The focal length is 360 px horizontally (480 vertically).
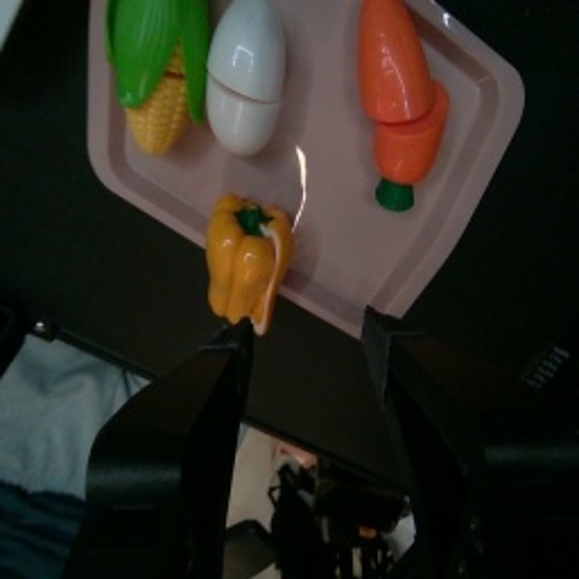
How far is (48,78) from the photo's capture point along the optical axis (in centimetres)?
21.4

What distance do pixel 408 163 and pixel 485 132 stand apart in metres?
0.05

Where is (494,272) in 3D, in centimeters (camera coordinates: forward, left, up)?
(23.1, -13.3, 0.7)

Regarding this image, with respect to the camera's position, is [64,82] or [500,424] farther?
[64,82]

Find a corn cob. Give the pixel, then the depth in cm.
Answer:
(150,71), 16.7 cm

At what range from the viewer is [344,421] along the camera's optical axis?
29.1 centimetres

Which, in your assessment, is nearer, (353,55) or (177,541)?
(177,541)

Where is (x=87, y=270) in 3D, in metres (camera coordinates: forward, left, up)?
(0.264, 0.153, 0.010)

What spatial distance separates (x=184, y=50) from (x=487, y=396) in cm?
16.6

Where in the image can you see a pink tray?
(340,215)

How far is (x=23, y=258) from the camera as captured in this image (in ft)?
0.89

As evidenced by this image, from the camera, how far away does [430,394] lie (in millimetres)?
91

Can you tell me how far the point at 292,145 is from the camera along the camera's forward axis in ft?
0.68

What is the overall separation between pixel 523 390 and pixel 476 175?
144mm

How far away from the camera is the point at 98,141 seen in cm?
21.5

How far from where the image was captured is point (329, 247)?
23.1cm

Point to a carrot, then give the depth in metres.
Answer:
(396, 80), 0.170 metres

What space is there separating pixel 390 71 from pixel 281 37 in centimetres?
5.5

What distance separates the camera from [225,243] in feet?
0.65

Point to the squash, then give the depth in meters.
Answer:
(243, 261), 0.196 meters

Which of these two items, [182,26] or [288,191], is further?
[288,191]
